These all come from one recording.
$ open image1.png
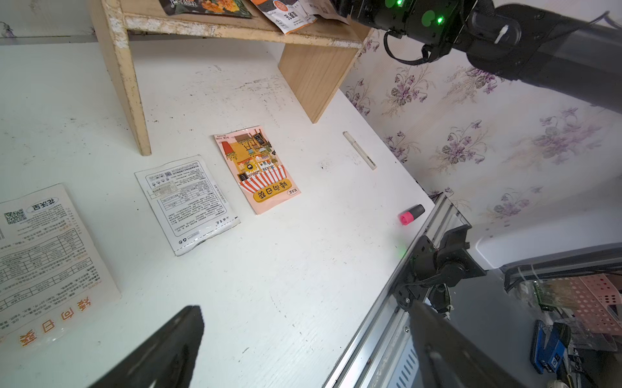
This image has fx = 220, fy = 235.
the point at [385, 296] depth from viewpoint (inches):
17.7
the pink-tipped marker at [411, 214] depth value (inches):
22.8
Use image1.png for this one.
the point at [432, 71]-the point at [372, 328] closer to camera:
point at [372, 328]
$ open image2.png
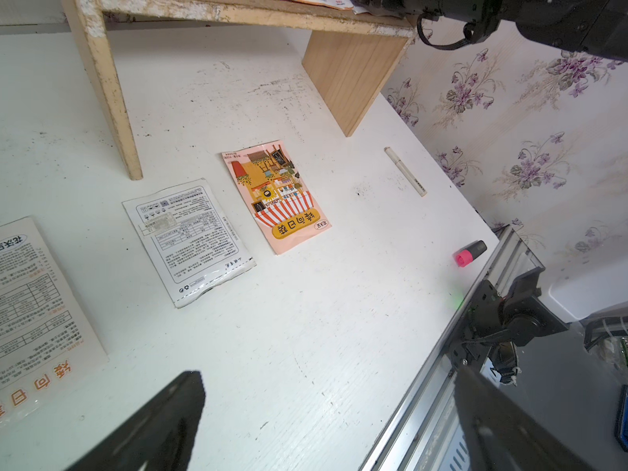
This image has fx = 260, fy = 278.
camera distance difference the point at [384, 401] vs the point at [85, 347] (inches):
3.5
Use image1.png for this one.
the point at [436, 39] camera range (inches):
10.5
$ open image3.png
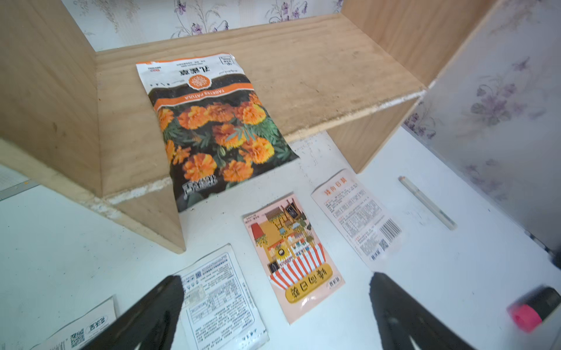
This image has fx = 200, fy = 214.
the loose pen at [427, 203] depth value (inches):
16.3
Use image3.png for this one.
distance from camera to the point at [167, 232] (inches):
10.9
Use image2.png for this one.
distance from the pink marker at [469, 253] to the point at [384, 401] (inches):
13.2
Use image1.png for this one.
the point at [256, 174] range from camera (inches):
17.4
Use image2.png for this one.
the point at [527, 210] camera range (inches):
24.6
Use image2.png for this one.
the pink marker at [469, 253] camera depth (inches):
21.1
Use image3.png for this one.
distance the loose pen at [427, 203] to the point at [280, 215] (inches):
12.4
